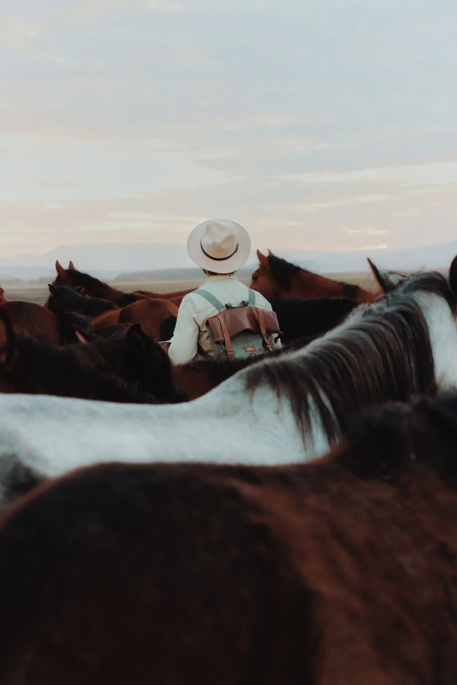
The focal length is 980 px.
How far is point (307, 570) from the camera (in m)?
2.687
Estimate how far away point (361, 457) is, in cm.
291.4
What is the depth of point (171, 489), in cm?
273.1
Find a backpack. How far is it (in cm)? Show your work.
Position in the image: (240, 328)
Endpoints: (194, 291), (275, 340)
Size in pixels = sqrt((275 - 194)**2 + (340 - 291)**2) = 95 px
Real size ~ 45.2 cm
Depth = focal length * real size / size in pixels = 980 * 45.2 / 95 = 466.3 cm
